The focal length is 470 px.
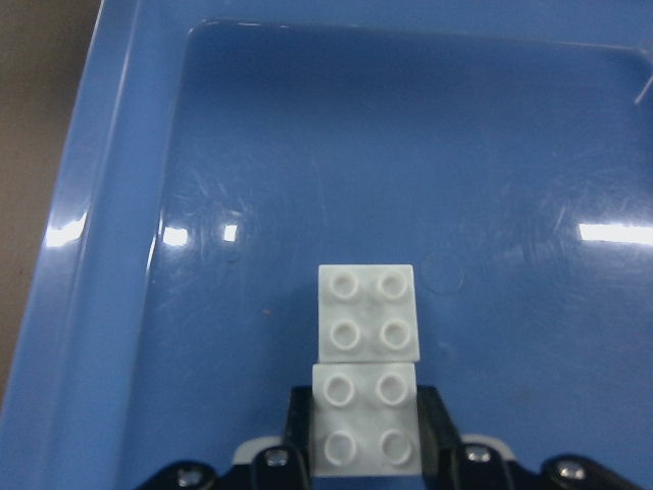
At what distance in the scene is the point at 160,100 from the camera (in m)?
0.19

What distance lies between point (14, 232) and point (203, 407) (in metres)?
0.10

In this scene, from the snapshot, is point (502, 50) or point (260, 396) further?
point (502, 50)

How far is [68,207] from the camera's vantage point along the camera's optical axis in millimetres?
149

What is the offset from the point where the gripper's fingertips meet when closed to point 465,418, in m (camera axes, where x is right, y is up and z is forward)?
(0.034, 0.000, 0.000)

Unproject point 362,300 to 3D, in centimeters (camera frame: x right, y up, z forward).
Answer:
(0.9, -1.9, 14.9)

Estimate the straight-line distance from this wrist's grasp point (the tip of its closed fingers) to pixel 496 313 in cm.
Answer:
6.1

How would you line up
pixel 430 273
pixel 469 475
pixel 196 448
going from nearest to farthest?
pixel 469 475 < pixel 196 448 < pixel 430 273

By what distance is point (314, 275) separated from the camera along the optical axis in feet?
0.57

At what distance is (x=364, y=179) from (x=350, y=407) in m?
0.09

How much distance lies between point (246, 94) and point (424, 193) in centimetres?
8.6

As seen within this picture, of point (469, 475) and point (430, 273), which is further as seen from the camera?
point (430, 273)

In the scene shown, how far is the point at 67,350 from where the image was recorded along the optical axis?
0.452 feet

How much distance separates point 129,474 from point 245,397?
0.04 meters

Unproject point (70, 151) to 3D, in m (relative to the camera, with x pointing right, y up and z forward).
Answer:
(-0.086, 0.030, 0.154)

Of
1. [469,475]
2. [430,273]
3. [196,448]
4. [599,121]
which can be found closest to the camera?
[469,475]

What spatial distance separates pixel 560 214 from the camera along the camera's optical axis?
188mm

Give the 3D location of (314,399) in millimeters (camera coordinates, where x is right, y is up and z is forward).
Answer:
(-5, -46, 139)

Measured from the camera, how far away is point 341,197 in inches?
7.31

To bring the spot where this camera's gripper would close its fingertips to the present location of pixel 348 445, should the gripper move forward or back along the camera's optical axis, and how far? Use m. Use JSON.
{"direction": "back", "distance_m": 0.026}

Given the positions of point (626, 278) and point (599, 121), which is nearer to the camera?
point (626, 278)

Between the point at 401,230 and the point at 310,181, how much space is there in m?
0.04

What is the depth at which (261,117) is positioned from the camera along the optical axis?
7.72 inches

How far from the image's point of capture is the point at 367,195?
0.612 feet

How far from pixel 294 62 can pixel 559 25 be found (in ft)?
0.40

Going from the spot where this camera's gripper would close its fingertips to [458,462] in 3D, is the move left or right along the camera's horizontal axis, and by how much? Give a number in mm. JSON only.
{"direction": "right", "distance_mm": 19}

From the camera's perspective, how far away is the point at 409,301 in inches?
5.91
